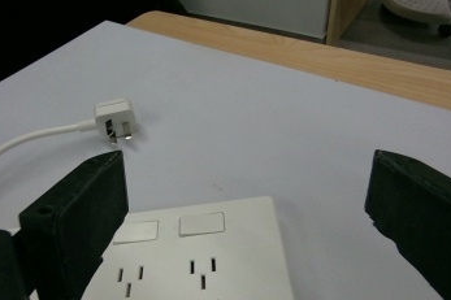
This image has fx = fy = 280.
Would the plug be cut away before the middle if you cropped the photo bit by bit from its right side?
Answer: no
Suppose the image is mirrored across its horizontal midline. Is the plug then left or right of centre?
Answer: left
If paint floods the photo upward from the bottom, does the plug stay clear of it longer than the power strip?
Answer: yes
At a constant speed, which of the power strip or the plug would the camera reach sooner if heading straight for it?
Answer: the power strip
